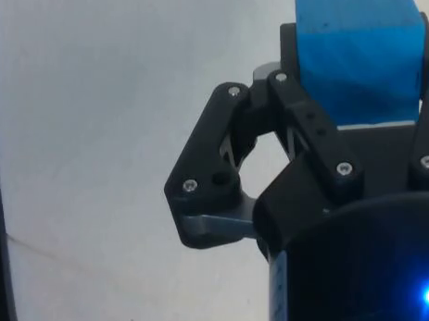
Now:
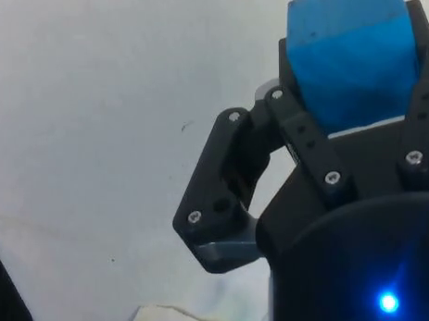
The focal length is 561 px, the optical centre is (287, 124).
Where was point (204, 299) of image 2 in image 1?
out of view
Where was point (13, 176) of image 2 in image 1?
[68, 236]
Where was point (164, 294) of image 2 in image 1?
out of view
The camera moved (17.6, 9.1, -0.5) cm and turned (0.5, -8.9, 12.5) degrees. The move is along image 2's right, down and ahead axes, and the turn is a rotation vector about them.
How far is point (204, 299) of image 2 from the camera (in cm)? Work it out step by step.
In image 1: out of view, so can't triangulate
Depth ≈ 68.2 cm
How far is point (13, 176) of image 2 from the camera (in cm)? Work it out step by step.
In image 1: (68, 236)
Lens distortion: small
Without the rotation = (68, 236) rotated by (-0.5, 8.9, -12.5) degrees = (191, 270)
Disparity in x = 191 − 13 = 178 px
Pixels from centre = 191 − 287 = -96 px
Depth = (focal length × move right − pixels from centre × move ahead) / disparity = (561 × 17.6 − (-96) × (-0.5)) / 178 = (9873.6 − 48) / 178 = 9825.6 / 178 = 55.2 cm
